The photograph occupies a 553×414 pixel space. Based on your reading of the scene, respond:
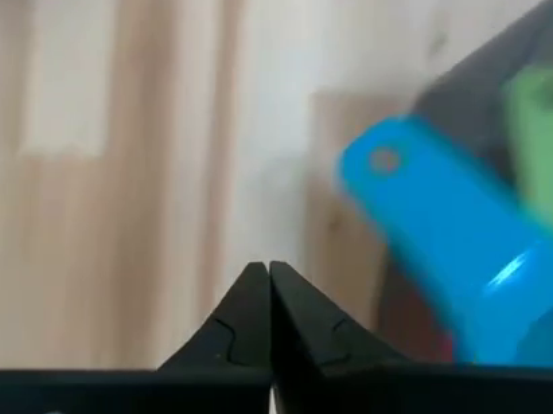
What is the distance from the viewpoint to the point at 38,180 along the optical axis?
6.53 inches

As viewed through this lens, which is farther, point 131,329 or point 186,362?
point 131,329

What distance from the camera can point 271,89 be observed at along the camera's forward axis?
189mm

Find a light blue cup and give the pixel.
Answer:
[458,260]

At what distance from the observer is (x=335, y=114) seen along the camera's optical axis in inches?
7.72

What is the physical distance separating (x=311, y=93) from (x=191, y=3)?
0.06 meters

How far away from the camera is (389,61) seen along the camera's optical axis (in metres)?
0.20

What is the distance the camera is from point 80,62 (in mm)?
170

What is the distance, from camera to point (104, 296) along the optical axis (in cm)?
17.2

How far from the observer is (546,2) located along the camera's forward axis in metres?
0.22

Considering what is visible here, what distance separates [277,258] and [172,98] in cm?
8.1

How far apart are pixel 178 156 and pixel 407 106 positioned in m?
0.10

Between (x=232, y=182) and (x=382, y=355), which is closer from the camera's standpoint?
(x=382, y=355)

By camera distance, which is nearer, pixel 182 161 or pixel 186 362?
pixel 186 362

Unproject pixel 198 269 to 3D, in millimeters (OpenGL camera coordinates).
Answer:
(-33, -26, -182)

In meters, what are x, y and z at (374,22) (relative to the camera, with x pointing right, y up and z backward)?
(0.043, 0.082, -0.200)

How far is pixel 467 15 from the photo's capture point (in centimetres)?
21.1

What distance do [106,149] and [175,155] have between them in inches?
1.12
